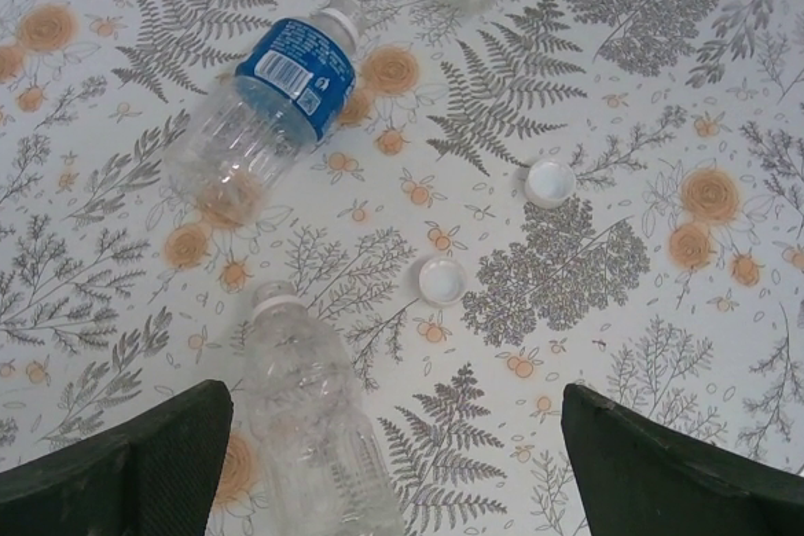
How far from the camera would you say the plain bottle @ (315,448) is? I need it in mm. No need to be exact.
I'd say 324 mm.

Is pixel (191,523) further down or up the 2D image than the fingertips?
Pixel (191,523) is further down in the 2D image.

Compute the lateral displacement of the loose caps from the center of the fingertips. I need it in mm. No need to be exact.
About 103 mm to the right.

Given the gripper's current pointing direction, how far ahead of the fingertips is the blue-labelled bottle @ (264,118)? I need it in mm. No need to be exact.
The blue-labelled bottle @ (264,118): 252 mm.

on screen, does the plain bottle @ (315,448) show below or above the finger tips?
In the picture, the plain bottle @ (315,448) is below the finger tips.

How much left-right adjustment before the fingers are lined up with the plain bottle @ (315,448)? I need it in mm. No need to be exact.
47 mm to the left.

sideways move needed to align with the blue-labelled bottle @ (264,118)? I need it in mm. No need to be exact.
Estimate: 87 mm to the left.

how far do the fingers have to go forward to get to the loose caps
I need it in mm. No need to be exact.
Close to 223 mm.

